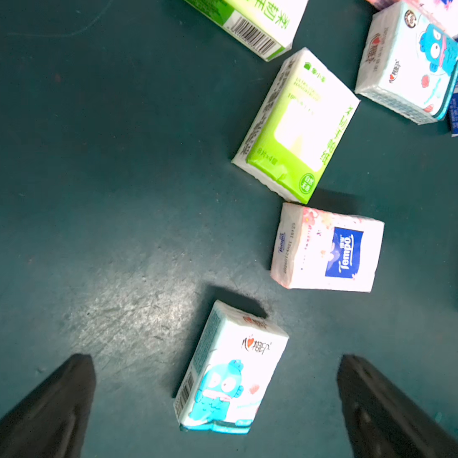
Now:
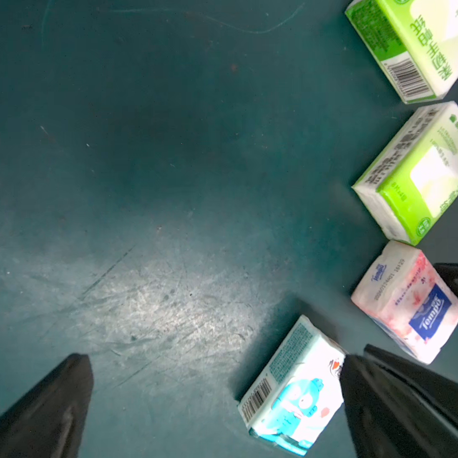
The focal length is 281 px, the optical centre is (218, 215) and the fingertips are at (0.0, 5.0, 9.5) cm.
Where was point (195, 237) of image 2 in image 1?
[74, 258]
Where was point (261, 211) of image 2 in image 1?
[140, 212]
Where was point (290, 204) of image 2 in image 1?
[169, 197]
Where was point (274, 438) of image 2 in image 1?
[207, 427]
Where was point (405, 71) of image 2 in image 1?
[246, 30]
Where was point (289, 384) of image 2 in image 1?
[206, 373]
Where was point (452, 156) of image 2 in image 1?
[317, 104]
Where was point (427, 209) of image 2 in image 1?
[305, 165]
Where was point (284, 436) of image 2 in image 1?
[217, 422]
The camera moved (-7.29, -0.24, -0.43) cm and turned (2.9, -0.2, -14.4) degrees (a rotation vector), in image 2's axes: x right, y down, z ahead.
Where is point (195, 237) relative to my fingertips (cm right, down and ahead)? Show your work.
In image 1: (74, 258)
Lens distortion: small
Without the rotation = (74, 258) rotated by (-2.9, 0.2, 14.4) degrees = (66, 235)
Disparity in x = 66 - 195 = -129 px
Pixels from centre = 66 - 218 = -152 px
Depth = (focal length * move right - pixels from centre * move ahead) / disparity = (281 * (-7.29) - (-152) * (-0.43)) / (-129) = (-2048.49 - 65.36) / (-129) = -2113.85 / (-129) = 16.4 cm
Right of the camera = (x - centre x) * depth / focal length = (195 - 218) * 16.4 / 281 = -1.3 cm
Down from the camera = (y - centre y) * depth / focal length = (237 - 215) * 16.4 / 281 = 1.3 cm
Offset = (right, down, depth) - fingertips = (-1.3, 1.3, 16.4) - (0.0, 5.0, 9.5) = (-1.3, -3.7, 6.9) cm
Would the fingertips close on that exact spot? no
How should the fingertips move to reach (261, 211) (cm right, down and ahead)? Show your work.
In image 1: (140, 212)
Lens distortion: small
Without the rotation = (140, 212) rotated by (-2.9, 0.2, 14.4) degrees = (143, 207)
Disparity in x = 143 - 261 = -118 px
Pixels from centre = 143 - 218 = -75 px
Depth = (focal length * move right - pixels from centre * move ahead) / disparity = (281 * (-7.29) - (-75) * (-0.43)) / (-118) = (-2048.49 - 32.25) / (-118) = -2080.74 / (-118) = 17.6 cm
Right of the camera = (x - centre x) * depth / focal length = (261 - 218) * 17.6 / 281 = 2.7 cm
Down from the camera = (y - centre y) * depth / focal length = (211 - 215) * 17.6 / 281 = -0.3 cm
Offset = (right, down, depth) - fingertips = (2.7, -0.3, 17.6) - (0.0, 5.0, 9.5) = (2.7, -5.3, 8.1) cm
Would the fingertips close on that exact spot? no
